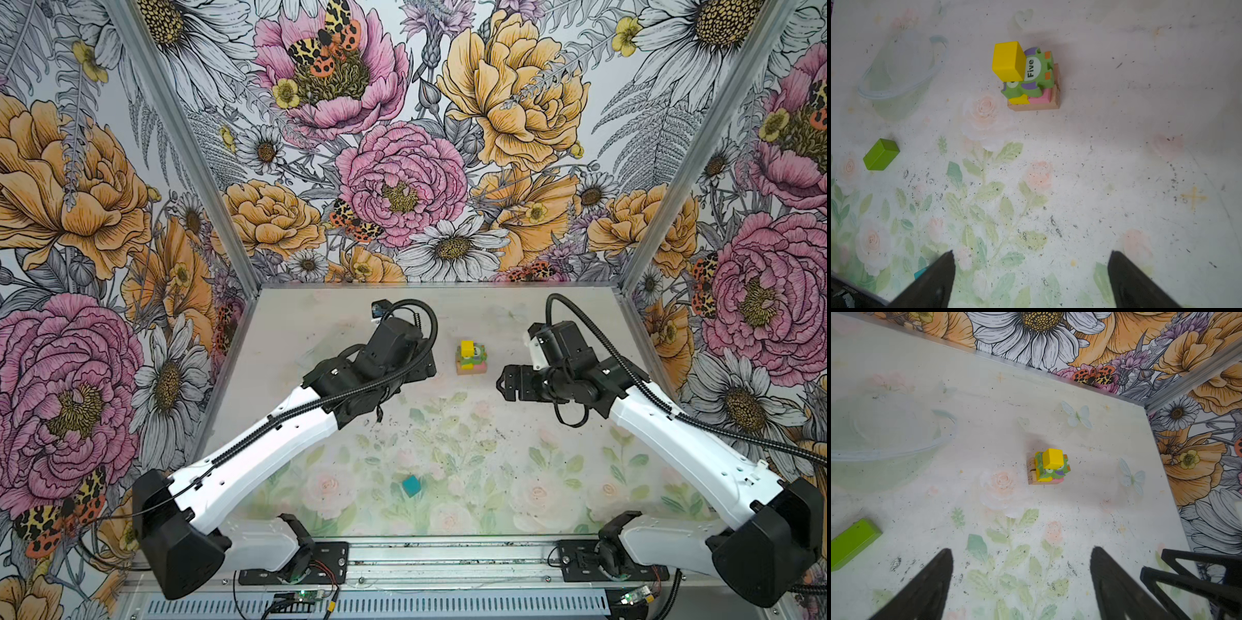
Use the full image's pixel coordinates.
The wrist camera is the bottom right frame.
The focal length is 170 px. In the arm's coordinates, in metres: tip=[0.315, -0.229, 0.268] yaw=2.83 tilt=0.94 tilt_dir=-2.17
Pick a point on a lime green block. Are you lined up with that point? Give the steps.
Lime green block: at (846, 545)
Where the gripper would land if it went straight down: (969, 549)
Error right in the image ≈ -0.165 m
Error up in the image ≈ 0.009 m
Image right, in the arm's axes = (cos(yaw), sin(yaw)) = (cos(2.83), sin(2.83)) = (-0.952, 0.307)
Image up, in the arm's axes = (-sin(yaw), cos(yaw)) = (-0.307, -0.952)
Move = error right · image right + error up · image up = -0.165 · (-0.952, 0.307) + 0.009 · (-0.307, -0.952) = (0.154, -0.059) m
Goal = tip + move = (0.315, -0.229) + (0.154, -0.059) = (0.469, -0.288) m
Distance to move = √(0.154² + (-0.059)²) = 0.165 m
Lined up (within 0.02 m)? 0.165 ≥ 0.02, so no
